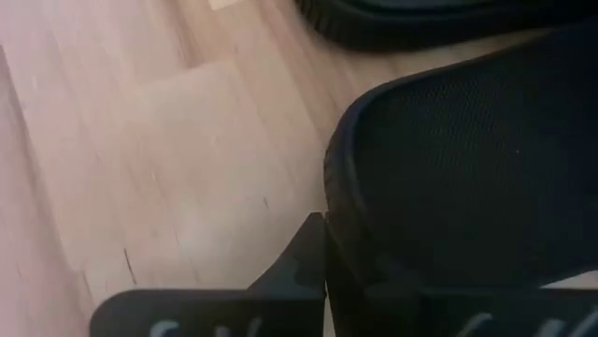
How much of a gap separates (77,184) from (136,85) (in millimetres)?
48

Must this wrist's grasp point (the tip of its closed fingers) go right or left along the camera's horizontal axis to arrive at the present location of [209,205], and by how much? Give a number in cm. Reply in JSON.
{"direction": "left", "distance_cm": 4.6}

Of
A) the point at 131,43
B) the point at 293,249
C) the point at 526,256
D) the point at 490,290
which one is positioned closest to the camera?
the point at 490,290

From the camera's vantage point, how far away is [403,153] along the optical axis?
0.120m

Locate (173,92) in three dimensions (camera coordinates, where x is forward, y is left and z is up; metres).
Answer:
(0.134, 0.055, 0.035)

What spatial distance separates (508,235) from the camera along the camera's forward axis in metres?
0.116

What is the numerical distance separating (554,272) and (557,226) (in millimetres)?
18

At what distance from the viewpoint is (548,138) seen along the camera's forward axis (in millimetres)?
127

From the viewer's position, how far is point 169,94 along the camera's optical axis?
0.439 ft

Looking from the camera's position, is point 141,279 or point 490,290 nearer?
point 490,290

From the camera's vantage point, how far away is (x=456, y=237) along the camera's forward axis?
0.114m

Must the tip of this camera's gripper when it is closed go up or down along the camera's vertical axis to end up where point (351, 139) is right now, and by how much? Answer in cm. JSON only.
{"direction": "up", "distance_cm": 3.0}

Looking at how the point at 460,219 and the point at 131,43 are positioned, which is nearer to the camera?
the point at 460,219

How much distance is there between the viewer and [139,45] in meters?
0.138

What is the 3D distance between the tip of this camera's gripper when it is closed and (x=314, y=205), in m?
0.019

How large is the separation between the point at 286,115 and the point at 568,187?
12.1cm

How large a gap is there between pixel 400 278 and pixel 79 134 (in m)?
0.135

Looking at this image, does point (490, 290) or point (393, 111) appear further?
point (393, 111)

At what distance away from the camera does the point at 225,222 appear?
12.3 centimetres

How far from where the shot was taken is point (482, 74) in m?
0.131

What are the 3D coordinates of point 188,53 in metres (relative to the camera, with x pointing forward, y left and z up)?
(0.139, 0.050, 0.054)

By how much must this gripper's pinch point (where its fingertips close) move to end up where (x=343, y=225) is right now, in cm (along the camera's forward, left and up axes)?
(-1.3, -0.4, 0.1)

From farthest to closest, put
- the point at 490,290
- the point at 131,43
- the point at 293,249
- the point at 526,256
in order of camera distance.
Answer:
the point at 131,43 → the point at 526,256 → the point at 293,249 → the point at 490,290

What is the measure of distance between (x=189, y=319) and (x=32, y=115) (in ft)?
0.461

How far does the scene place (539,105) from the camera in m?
0.130

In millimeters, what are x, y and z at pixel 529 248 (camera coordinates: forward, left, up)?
(115, -89, -30)

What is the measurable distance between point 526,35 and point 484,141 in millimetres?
73
